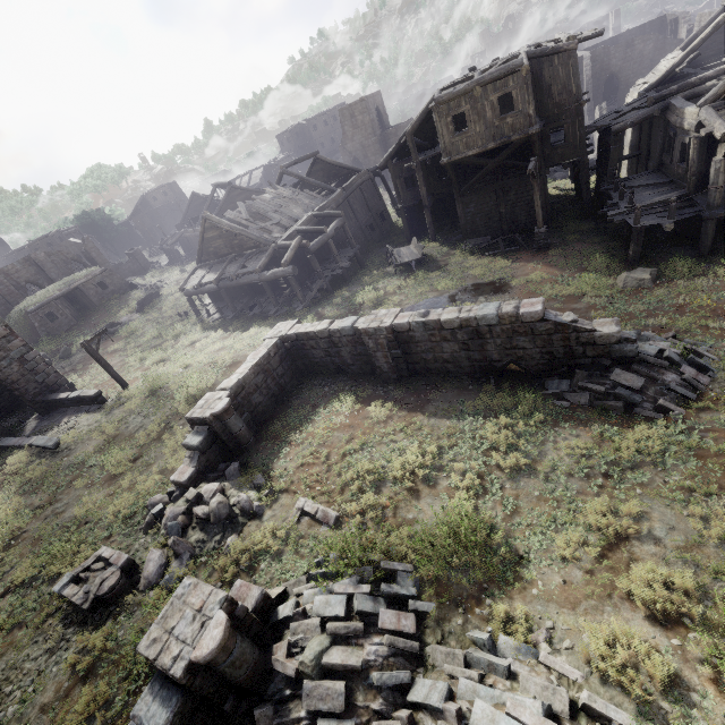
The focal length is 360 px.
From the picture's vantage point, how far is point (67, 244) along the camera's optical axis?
49.9 meters

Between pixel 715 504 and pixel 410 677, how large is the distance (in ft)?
21.4

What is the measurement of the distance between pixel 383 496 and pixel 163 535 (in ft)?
21.4

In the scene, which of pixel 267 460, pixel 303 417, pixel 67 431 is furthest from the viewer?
pixel 67 431

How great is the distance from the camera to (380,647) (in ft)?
21.4

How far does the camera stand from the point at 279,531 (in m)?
9.41

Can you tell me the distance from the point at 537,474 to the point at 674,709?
178 inches

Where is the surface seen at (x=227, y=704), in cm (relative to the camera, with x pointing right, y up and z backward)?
(-241, -607, -644)

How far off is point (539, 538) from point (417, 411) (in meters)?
5.33

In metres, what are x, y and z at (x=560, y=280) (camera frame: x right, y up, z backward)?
(9.18, 3.81, -16.83)

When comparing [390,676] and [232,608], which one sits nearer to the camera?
[390,676]

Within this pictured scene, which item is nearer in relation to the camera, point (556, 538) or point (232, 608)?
point (232, 608)

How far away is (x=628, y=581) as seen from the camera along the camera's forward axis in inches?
248

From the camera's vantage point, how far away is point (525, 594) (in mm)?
6777

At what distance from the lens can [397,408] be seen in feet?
41.1

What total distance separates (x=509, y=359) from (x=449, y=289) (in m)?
8.90

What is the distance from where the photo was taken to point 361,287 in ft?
75.5

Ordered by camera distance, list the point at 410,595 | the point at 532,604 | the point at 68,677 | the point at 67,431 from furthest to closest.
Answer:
the point at 67,431
the point at 68,677
the point at 410,595
the point at 532,604

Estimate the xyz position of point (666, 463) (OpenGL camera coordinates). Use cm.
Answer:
(668, -223, -796)

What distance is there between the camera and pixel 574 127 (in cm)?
2006

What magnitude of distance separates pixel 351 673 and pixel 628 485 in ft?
22.1

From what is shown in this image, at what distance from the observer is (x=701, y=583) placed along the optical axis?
18.8 ft

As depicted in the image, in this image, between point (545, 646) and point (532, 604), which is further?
point (532, 604)
